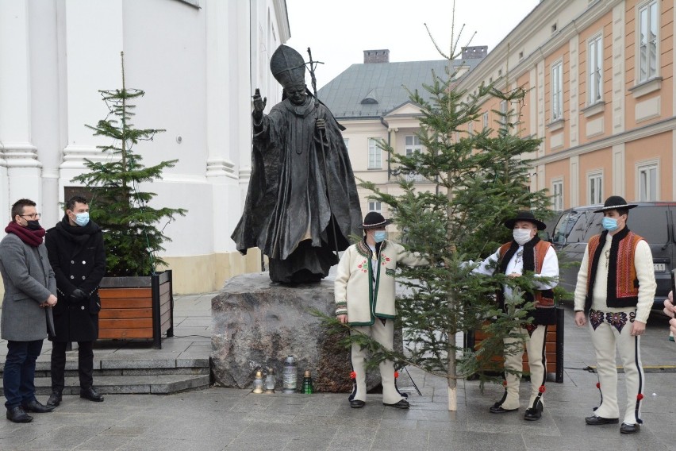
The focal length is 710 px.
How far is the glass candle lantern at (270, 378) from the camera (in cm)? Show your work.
Opposite edges: (271, 367), (269, 393)
True span ≈ 23.4 cm
Span in the image = √((271 − 269)² + (393 − 367)²) = 26 px
Distance = focal length × true span ÷ span in the image = 710 × 23.4 ÷ 26 = 639.0 cm
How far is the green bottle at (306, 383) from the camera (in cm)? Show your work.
Opposite edges: (307, 369), (307, 394)
True span ≈ 22.4 cm
Span in the image = 394 − 369 = 25 px
Distance = focal length × true span ÷ span in the image = 710 × 22.4 ÷ 25 = 636.2 cm
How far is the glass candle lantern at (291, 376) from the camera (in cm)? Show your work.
Opposite edges: (290, 355), (290, 392)
True span ≈ 34.1 cm
Span in the image = 392 − 355 = 37 px
Distance = focal length × true span ÷ span in the image = 710 × 34.1 ÷ 37 = 654.4 cm
